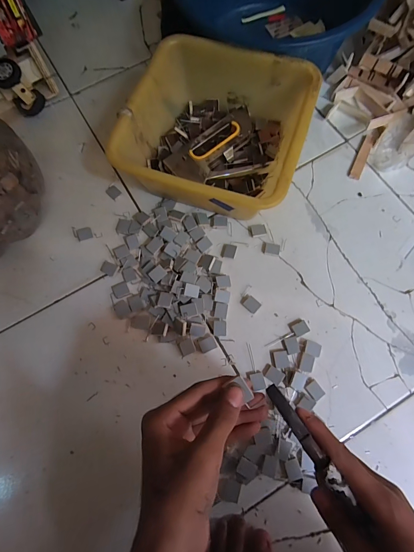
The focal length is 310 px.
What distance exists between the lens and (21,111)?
61.0 cm

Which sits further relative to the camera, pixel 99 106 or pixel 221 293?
pixel 99 106

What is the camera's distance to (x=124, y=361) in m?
0.473

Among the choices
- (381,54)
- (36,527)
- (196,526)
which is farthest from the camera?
(381,54)

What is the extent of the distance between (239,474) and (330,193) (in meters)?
0.467

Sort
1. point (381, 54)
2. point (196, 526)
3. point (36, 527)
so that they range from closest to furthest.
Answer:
1. point (196, 526)
2. point (36, 527)
3. point (381, 54)

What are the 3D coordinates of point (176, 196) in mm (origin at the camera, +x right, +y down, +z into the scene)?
(-53, -141, 545)

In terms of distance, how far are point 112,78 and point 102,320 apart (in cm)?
51.3

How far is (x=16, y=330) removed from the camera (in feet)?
1.611

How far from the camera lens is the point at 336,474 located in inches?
10.06

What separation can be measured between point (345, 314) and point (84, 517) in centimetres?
46.4

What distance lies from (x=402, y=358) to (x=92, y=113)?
0.711m

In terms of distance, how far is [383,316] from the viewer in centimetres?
48.2

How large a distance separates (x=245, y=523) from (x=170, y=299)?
31.3 centimetres

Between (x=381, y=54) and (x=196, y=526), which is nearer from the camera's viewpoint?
(x=196, y=526)

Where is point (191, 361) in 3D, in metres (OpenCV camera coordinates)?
(-0.023, 0.130, 0.468)

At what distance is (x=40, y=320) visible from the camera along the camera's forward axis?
19.55 inches

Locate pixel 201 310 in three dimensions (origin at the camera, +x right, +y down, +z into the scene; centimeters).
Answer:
(-0.8, 5.4, 47.8)

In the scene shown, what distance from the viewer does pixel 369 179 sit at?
0.548 m

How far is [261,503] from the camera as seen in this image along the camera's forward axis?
415 mm

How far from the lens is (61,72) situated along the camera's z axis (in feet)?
2.153

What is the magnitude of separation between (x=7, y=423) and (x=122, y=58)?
0.744 metres

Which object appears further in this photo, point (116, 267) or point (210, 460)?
point (116, 267)
